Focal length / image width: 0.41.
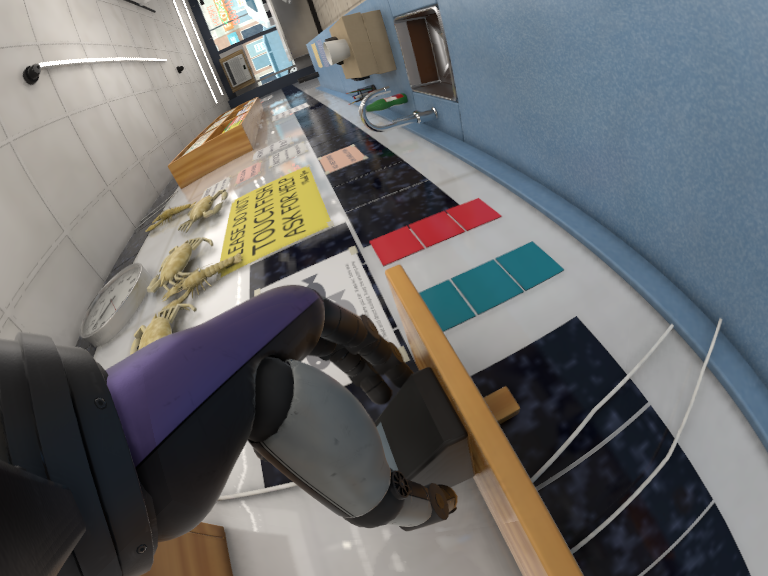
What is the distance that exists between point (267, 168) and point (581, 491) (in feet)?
5.252

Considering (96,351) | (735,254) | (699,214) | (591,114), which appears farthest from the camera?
(96,351)

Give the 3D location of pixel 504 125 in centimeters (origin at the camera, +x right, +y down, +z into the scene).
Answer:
(32.2, -43.5, 71.9)

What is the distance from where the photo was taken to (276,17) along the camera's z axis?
424.7cm

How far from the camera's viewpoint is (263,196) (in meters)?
1.110

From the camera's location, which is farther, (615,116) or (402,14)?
(402,14)

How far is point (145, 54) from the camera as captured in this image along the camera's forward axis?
196.1 cm

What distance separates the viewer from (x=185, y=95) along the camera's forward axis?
3.025m

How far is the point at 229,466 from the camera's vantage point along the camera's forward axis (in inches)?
3.36

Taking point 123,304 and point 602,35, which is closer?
point 602,35

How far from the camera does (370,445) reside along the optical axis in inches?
5.14

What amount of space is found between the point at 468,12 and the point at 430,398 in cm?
87.4

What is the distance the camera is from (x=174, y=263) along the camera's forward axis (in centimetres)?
84.5

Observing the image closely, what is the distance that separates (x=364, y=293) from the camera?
0.604 m

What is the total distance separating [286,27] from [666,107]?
6845 millimetres

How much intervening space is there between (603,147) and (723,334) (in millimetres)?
408

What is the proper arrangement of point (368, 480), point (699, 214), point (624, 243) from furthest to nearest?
1. point (624, 243)
2. point (699, 214)
3. point (368, 480)

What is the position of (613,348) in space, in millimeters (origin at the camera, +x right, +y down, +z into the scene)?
(355, 94, 389)

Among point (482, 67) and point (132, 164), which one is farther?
point (132, 164)

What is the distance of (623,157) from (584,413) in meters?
0.441

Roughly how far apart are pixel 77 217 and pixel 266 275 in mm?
1308

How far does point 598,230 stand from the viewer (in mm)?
537

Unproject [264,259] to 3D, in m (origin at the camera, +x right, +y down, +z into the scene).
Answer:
(-0.318, -0.076, 0.792)
